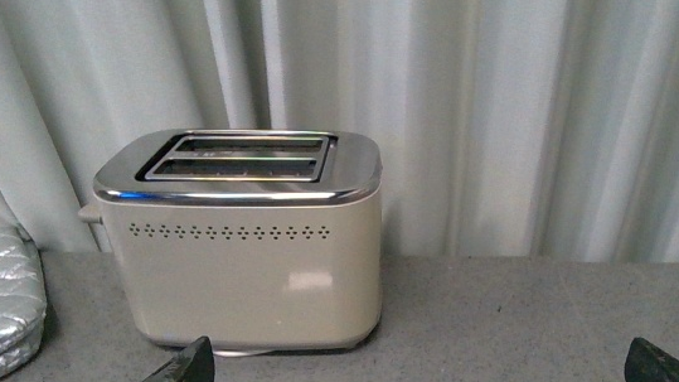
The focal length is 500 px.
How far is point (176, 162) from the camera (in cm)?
45.4
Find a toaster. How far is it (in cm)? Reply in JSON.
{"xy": [246, 232], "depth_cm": 41.2}
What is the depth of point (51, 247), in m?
0.67
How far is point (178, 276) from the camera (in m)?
0.44
